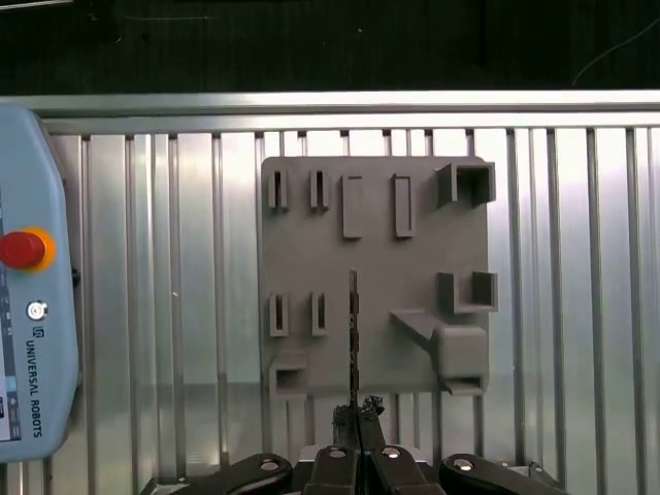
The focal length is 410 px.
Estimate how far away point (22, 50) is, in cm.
112.5
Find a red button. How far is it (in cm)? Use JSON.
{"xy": [22, 248], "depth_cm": 30.9}
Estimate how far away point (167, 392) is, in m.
0.37
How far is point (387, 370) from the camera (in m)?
0.37
